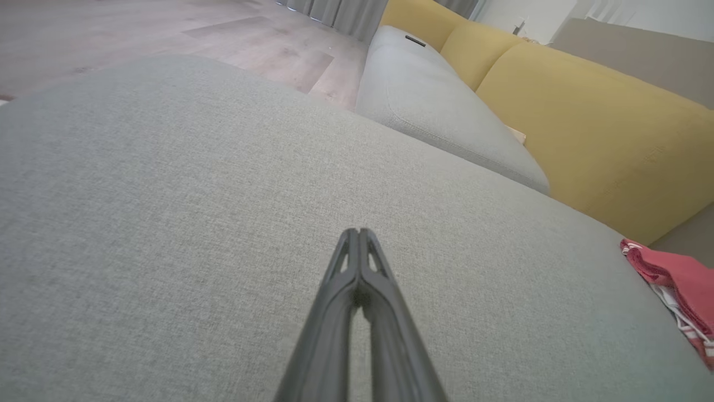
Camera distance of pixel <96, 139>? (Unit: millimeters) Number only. 206
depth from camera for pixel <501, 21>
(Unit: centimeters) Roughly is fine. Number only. 228
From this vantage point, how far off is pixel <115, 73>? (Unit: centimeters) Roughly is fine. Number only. 29
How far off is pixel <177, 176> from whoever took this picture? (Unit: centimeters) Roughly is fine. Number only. 21
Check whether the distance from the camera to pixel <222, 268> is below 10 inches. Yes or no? yes
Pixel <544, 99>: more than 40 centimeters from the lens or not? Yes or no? yes
